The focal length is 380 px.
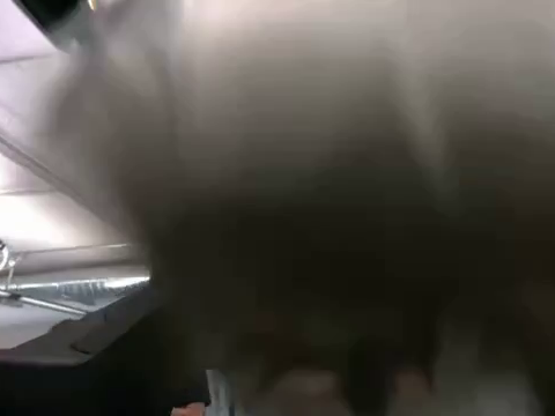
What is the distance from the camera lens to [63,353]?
6.1cm

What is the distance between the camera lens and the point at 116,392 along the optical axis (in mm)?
66

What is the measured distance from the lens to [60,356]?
0.06 metres

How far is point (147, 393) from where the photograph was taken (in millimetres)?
76

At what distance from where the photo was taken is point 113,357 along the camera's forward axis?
64mm
